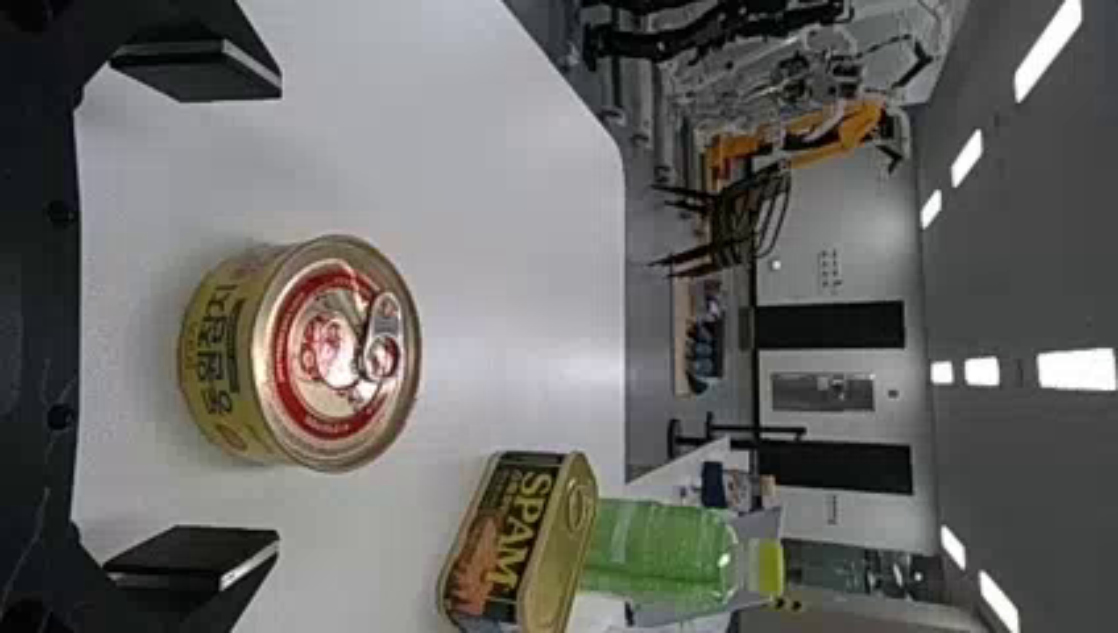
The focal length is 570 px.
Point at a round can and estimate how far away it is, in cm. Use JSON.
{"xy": [301, 341], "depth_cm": 17.2}
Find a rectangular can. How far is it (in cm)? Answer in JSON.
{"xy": [518, 555], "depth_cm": 27.4}
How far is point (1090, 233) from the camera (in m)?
3.69
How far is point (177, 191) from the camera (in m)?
0.17
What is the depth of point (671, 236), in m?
4.55
